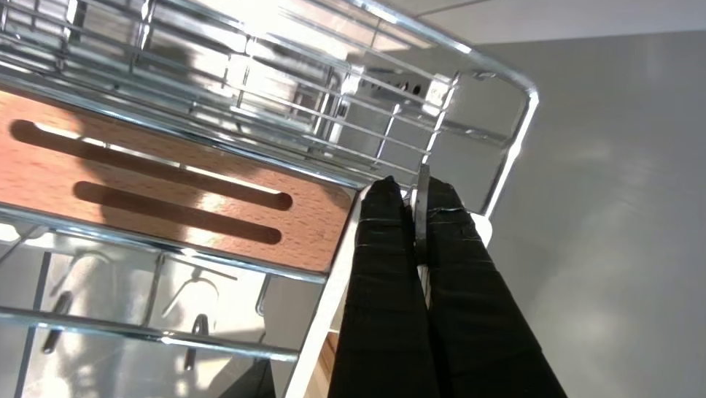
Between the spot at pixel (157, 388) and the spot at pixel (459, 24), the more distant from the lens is the spot at pixel (157, 388).
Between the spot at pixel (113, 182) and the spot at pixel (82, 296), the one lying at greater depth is the spot at pixel (82, 296).
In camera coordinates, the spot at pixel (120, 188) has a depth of 0.201 m.
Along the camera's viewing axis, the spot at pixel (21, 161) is 0.189 m out.
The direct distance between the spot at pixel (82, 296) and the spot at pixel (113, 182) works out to 0.710 m.
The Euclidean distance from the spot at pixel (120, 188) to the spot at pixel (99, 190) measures 0.008 m.
